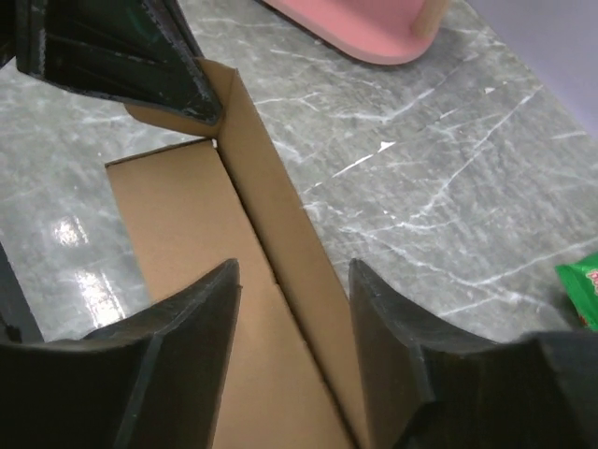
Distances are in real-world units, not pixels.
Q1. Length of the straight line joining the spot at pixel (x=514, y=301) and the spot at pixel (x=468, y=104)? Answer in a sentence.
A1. Measured point to point, the spot at pixel (x=514, y=301) and the spot at pixel (x=468, y=104) are 10.6 inches apart.

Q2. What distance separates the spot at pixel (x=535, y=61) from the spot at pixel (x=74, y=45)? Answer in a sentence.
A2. The actual distance between the spot at pixel (x=535, y=61) and the spot at pixel (x=74, y=45) is close to 24.3 inches.

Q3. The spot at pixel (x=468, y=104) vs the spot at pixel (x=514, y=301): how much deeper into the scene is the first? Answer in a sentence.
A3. Compared with the spot at pixel (x=514, y=301), the spot at pixel (x=468, y=104) is farther from the lens by 3.5 inches.

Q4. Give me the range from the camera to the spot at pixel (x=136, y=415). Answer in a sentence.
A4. The spot at pixel (x=136, y=415) has a depth from the camera of 2.5 inches.

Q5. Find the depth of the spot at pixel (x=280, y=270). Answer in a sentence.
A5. The spot at pixel (x=280, y=270) lies at roughly 7.5 inches from the camera.

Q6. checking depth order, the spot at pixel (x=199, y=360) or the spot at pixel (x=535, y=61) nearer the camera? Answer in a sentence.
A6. Of the spot at pixel (x=199, y=360) and the spot at pixel (x=535, y=61), the one in front from the camera's view is the spot at pixel (x=199, y=360).

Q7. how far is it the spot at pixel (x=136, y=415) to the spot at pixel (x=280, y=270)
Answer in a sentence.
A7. A straight line from the spot at pixel (x=136, y=415) to the spot at pixel (x=280, y=270) would be 5.0 inches long.

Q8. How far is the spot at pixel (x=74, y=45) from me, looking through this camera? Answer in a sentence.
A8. Looking through the camera, the spot at pixel (x=74, y=45) is about 6.2 inches away.

